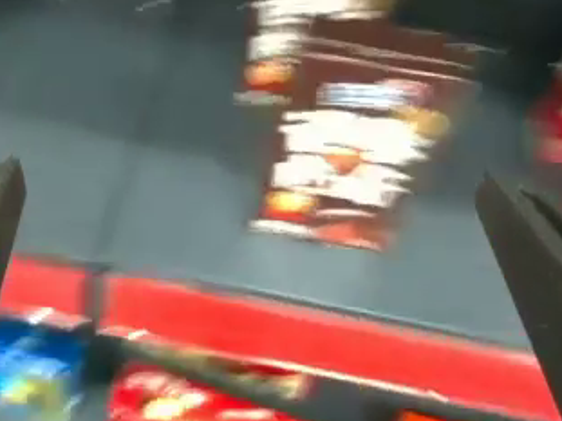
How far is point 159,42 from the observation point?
0.528 m

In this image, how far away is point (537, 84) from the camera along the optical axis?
572 millimetres

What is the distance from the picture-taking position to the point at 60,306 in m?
0.400

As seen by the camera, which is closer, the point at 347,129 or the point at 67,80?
the point at 347,129

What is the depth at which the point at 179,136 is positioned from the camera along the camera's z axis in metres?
0.469

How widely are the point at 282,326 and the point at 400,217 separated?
0.419 ft

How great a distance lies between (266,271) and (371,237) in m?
0.084

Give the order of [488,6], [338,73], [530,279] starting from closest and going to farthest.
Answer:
1. [530,279]
2. [338,73]
3. [488,6]

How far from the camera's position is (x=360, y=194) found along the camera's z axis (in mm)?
422

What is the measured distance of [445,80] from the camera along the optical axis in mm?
355

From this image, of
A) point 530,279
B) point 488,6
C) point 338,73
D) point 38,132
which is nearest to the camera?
point 530,279

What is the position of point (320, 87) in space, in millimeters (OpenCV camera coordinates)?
(23, -74, 359)

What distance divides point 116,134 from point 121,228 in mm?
91

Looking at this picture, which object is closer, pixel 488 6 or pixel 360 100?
pixel 360 100

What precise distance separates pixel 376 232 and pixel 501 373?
0.123 meters

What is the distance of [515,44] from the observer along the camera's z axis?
60.4 centimetres

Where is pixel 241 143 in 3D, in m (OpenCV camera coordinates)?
(-0.033, -0.055, 0.477)

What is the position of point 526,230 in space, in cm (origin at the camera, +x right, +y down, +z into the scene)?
(4.3, 0.3, 11.0)

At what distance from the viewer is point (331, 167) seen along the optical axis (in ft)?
1.326

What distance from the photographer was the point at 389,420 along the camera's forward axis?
71.5cm

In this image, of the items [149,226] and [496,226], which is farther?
[149,226]

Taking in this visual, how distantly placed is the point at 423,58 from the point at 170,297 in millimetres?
219

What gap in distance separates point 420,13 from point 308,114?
0.881ft
